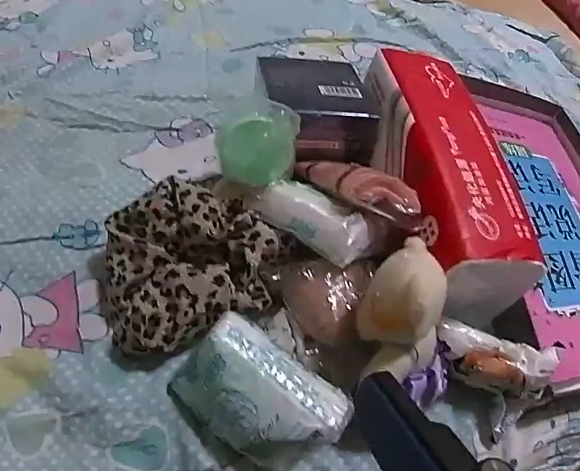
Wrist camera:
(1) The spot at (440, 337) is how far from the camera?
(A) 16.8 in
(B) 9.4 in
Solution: B
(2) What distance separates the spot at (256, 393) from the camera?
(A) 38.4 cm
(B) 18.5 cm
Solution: B
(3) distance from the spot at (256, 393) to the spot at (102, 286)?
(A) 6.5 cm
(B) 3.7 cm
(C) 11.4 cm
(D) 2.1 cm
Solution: C
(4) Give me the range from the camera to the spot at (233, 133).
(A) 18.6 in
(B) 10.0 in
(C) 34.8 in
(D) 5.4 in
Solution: B
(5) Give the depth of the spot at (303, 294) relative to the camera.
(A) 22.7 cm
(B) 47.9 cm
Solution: A
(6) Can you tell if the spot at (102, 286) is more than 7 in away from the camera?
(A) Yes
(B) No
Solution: A
